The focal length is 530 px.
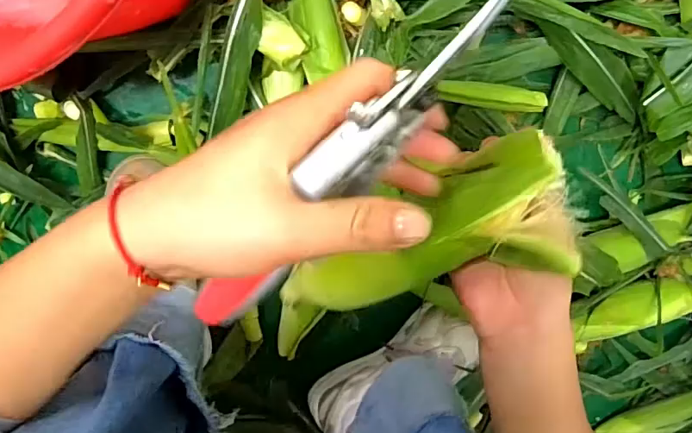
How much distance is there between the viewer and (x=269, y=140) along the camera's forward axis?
197 mm

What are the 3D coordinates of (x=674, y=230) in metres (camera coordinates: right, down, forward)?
(0.380, 0.033, 0.540)

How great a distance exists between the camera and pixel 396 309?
0.62m

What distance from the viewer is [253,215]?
0.19 meters

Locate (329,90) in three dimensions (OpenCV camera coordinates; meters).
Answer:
(-0.007, -0.050, 0.209)

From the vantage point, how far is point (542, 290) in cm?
28.8

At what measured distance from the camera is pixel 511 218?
0.28 meters

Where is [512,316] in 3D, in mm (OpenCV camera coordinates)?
(93, 60, 292)

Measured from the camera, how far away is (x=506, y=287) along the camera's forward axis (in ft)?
0.97

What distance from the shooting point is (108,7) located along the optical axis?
0.25 metres

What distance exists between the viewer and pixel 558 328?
11.49 inches

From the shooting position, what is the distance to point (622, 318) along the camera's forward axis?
1.803 ft
